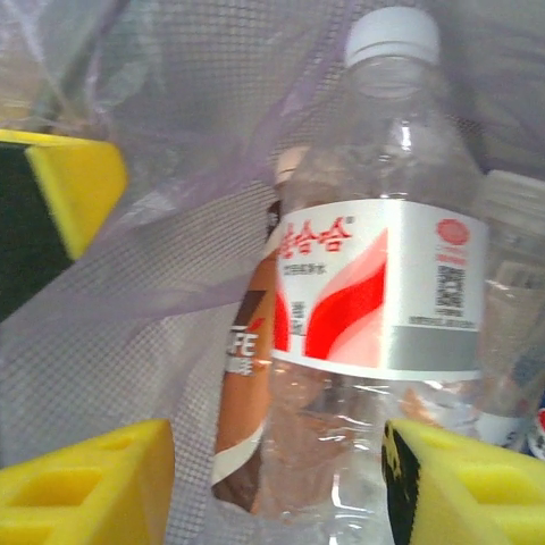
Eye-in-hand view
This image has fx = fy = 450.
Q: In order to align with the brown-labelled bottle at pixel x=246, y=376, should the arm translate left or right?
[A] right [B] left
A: B
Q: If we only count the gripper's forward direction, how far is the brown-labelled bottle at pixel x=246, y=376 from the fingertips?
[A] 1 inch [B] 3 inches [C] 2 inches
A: B
